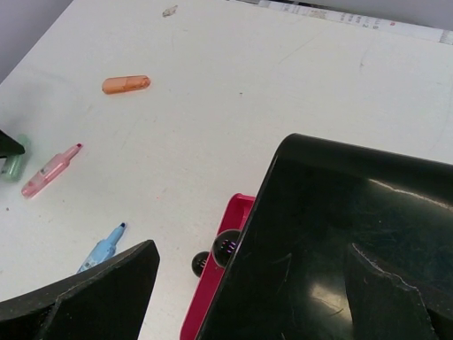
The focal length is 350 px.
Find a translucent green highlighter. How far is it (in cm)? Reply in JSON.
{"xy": [12, 169], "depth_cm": 56.7}
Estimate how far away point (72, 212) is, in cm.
50.5
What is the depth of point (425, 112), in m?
0.423
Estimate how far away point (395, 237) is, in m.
0.194
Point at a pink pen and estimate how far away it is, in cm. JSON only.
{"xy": [60, 162], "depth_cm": 53.8}
